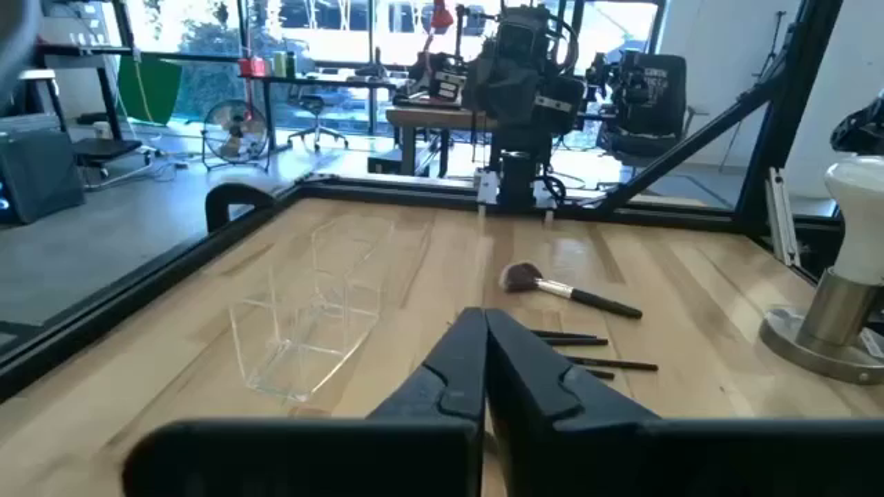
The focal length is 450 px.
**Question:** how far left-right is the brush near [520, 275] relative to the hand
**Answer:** From here, 7.2 cm to the right.

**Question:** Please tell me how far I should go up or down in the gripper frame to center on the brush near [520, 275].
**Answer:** You'd move 13.9 cm down.

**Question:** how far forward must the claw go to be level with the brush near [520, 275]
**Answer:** 36.5 cm or so.

